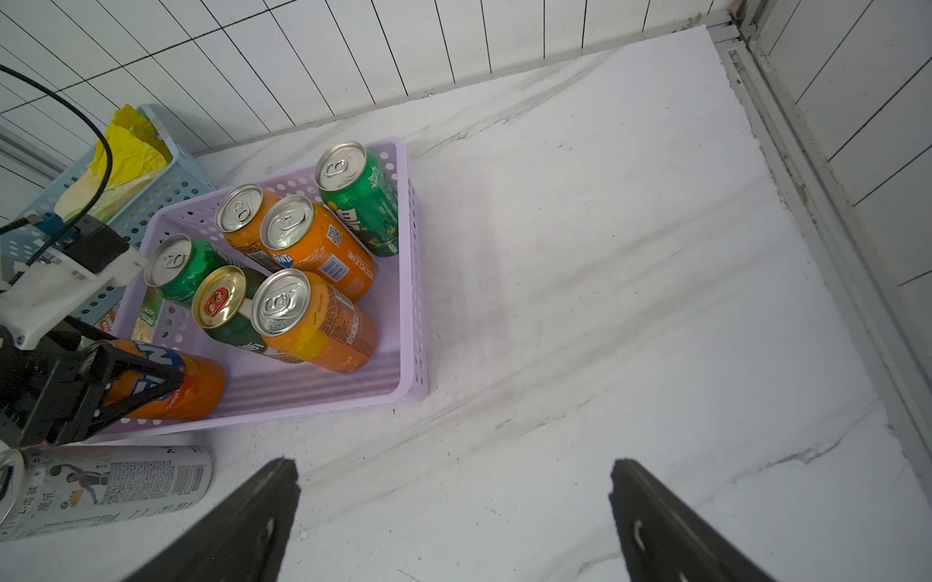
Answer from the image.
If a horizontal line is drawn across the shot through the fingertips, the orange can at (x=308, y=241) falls above it.
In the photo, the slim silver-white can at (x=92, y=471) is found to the left of the gripper.
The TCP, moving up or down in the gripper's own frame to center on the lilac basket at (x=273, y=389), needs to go 0.167 m down.
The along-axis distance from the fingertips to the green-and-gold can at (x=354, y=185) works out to 0.239 m.
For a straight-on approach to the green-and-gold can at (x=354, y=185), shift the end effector 0.092 m left and 0.036 m up.
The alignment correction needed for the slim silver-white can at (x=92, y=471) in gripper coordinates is 0.286 m left and 0.145 m down.
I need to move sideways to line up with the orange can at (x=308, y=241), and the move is 0.129 m left.
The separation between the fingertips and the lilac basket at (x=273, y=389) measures 0.341 m.
